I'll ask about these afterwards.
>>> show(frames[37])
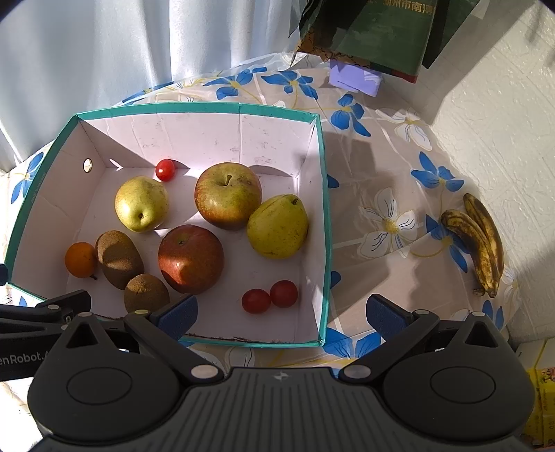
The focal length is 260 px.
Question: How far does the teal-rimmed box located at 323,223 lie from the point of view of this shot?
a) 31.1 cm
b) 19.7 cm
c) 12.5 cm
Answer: b

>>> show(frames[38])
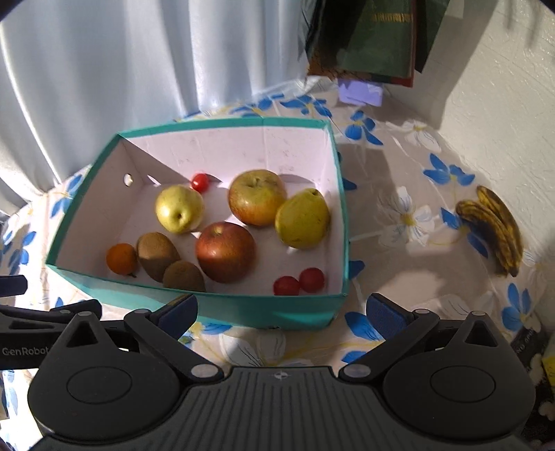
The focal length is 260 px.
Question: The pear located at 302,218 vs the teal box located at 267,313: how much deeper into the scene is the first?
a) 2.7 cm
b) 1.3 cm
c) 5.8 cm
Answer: c

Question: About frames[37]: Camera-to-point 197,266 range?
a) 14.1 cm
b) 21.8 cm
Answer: b

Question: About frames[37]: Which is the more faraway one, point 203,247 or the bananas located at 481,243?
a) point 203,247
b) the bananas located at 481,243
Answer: b

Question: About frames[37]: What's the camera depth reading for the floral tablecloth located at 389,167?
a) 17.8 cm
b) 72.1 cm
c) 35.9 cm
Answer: c

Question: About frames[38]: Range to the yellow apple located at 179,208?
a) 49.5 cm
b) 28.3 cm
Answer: b

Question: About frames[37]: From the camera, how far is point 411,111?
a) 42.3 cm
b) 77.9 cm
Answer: a

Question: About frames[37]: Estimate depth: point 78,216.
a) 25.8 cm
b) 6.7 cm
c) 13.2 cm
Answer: a

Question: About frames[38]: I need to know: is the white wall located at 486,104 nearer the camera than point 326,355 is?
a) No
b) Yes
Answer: a

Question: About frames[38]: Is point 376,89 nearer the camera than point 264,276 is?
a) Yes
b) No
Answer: b

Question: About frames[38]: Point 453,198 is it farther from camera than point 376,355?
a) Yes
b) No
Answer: a

